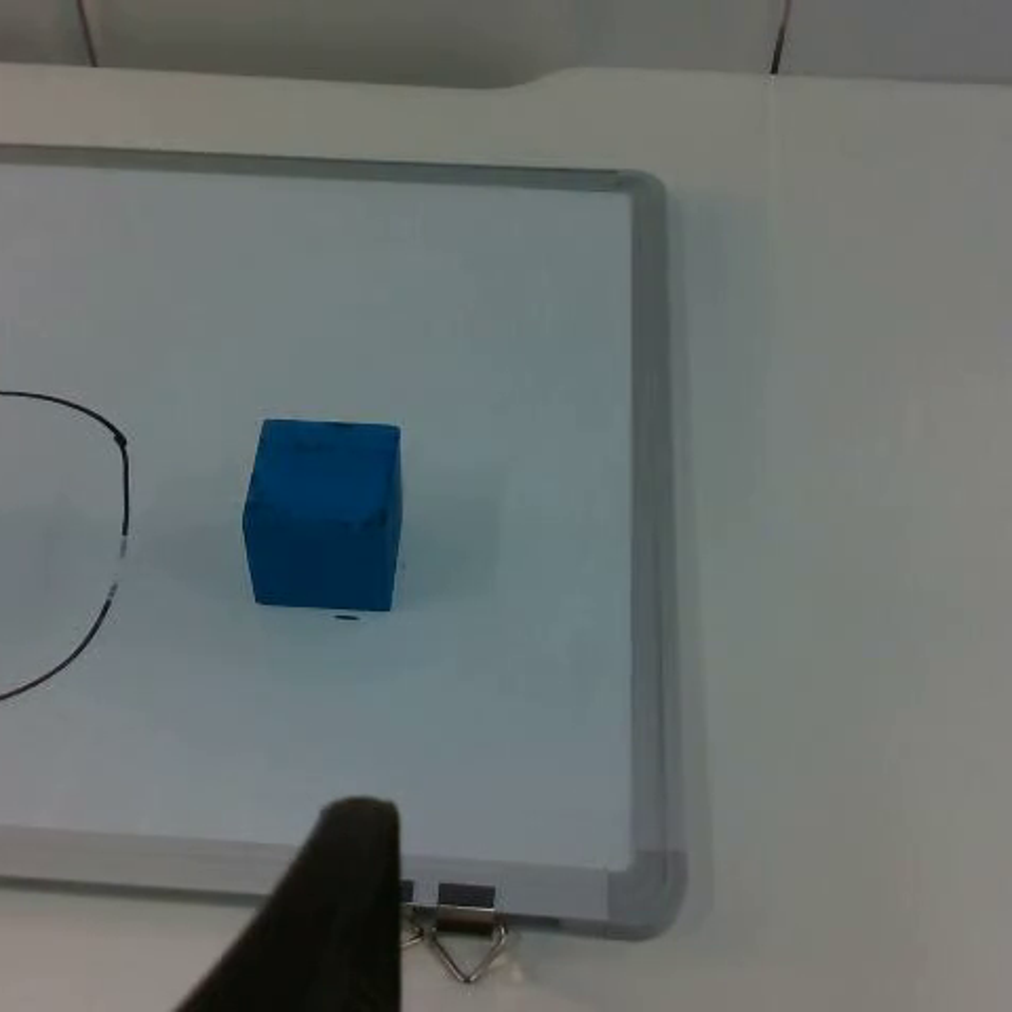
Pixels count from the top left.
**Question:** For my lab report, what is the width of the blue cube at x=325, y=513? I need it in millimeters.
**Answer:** 54

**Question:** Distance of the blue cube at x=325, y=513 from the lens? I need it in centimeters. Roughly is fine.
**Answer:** 43

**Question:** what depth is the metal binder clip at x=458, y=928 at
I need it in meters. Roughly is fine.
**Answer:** 0.39

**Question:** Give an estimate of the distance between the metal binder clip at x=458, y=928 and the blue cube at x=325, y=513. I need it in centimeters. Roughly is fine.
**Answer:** 14

